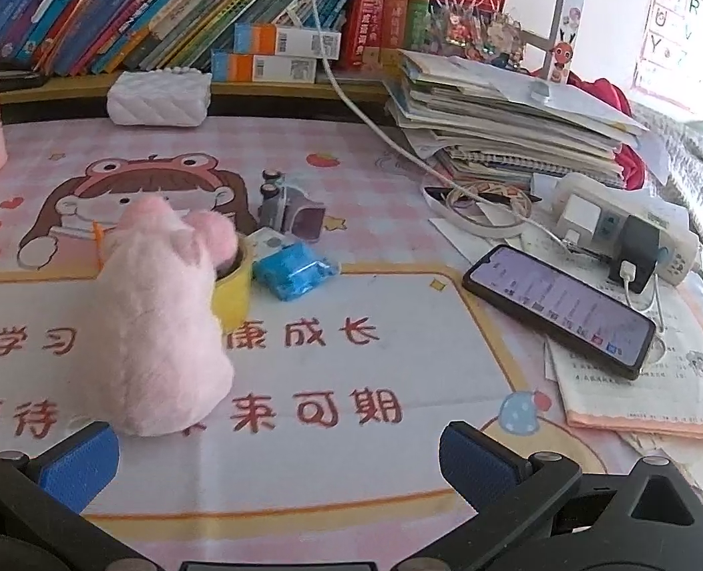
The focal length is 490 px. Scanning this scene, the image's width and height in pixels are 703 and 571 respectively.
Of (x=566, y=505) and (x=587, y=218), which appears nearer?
(x=566, y=505)

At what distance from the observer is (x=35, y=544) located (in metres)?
0.055

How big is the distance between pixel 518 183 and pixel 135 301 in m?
0.469

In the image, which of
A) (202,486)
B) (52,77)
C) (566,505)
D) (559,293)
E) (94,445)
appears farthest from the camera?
(52,77)

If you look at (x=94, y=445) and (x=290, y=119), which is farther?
(x=290, y=119)

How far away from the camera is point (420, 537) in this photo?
0.221 metres

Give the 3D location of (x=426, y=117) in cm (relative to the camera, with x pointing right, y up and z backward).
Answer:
(8.1, 17.5, -49.8)

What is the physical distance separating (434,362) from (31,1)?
71.7 cm

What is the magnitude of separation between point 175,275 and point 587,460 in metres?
0.259

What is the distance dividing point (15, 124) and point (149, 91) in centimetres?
21.9

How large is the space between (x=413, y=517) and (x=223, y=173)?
0.380 m

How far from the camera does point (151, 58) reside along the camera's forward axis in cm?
63.6

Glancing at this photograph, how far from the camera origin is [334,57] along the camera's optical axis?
0.641 meters

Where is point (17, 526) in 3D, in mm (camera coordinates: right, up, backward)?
(-51, -38, -58)

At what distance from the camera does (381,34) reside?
0.731 meters

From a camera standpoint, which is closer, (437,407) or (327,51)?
(437,407)

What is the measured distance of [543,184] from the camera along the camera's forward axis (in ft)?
1.763

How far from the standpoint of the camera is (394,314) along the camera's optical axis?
35.1cm

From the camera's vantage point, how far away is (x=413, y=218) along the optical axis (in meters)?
0.470

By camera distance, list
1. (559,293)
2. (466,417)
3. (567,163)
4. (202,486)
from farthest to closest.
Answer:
(567,163), (559,293), (466,417), (202,486)

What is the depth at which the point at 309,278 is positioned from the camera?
13.70 inches

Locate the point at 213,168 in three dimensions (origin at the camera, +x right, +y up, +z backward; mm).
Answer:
(-140, 122, -493)

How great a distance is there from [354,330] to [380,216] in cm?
16.4
